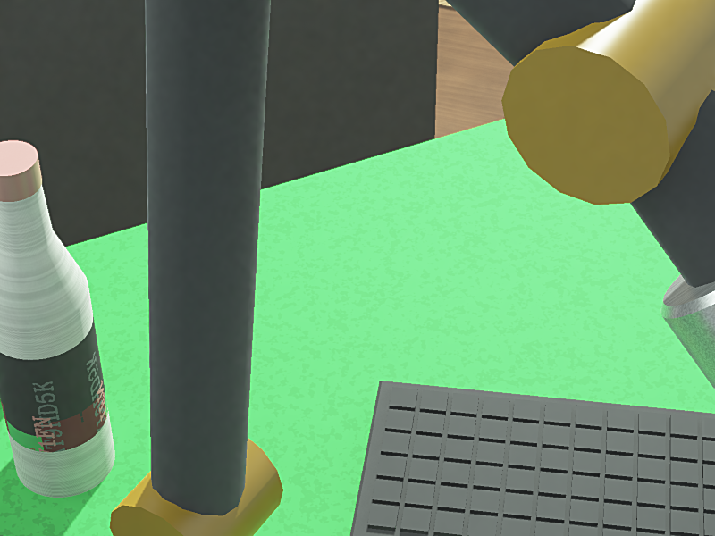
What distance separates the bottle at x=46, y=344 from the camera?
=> About 877 millimetres.
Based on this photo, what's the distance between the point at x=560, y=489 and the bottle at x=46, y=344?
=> About 307 millimetres.
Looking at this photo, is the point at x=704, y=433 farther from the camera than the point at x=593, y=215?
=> No.
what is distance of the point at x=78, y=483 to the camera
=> About 954 millimetres.
